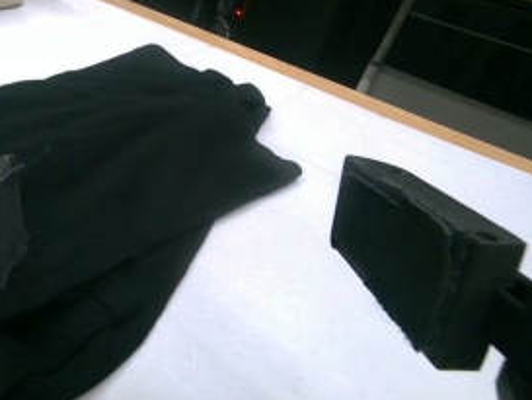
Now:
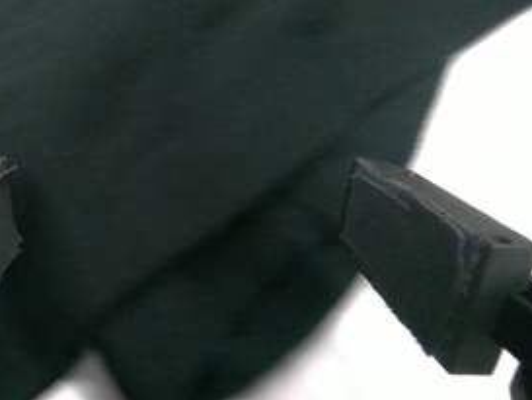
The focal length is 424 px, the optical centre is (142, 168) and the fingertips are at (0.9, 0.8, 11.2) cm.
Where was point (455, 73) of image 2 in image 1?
[214, 230]
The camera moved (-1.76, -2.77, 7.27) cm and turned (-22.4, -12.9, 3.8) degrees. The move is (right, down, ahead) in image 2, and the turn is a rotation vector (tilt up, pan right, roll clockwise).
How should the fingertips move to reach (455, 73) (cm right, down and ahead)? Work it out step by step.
In image 1: (214, 230)
Lens distortion: small
With the camera's turn undone = (214, 230) rotated by (22.4, 12.9, -3.8) degrees = (321, 51)
Disparity in x = 321 - 455 = -134 px
Pixels from centre = 321 - 142 = 179 px
Depth = (focal length × move right - pixels from centre × move ahead) / disparity = (424 × (-1.76) - 179 × 7.27) / (-134) = (-746.24 - 1301.33) / (-134) = -2047.57 / (-134) = 15.3 cm
Right of the camera = (x - centre x) × depth / focal length = (455 - 142) × 15.3 / 424 = 11.3 cm
Down from the camera = (y - centre y) × depth / focal length = (73 - 168) × 15.3 / 424 = -3.4 cm
From the fingertips = (right, down, depth) - fingertips = (11.3, -3.4, 15.3) - (0.9, 0.8, 11.2) = (10.4, -4.2, 4.1) cm
Would closing now pinch that exact spot? no
